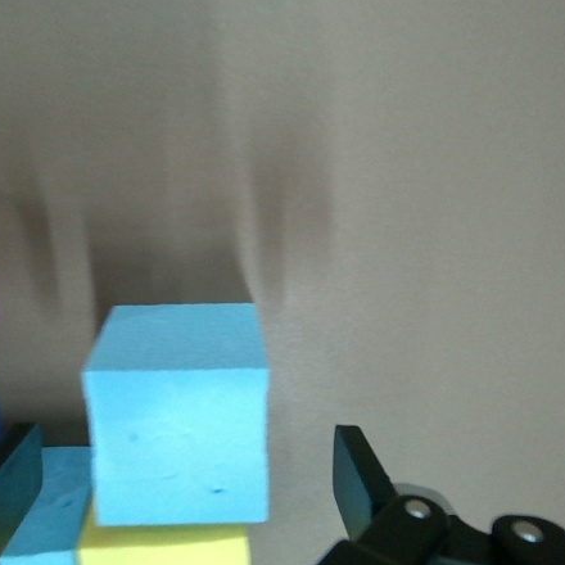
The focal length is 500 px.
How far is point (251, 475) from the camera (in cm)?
16.0
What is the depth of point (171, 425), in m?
0.154
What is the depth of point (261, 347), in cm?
16.5
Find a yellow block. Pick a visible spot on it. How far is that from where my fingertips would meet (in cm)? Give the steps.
Where the fingertips would meet: at (187, 453), depth ≈ 16.4 cm
Yellow block: at (202, 545), depth ≈ 16.5 cm
Forward = object depth − fingertip depth = 16.5 − 16.4 = 0.1 cm
Right of the fingertips ≈ 0.5 cm
Down from the fingertips ≈ 3.1 cm
Total distance = √(forward² + right² + down²) = √(0.1² + 0.5² + 3.1²) = 3.1 cm
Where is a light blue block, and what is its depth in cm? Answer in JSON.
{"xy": [48, 536], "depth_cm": 17.7}
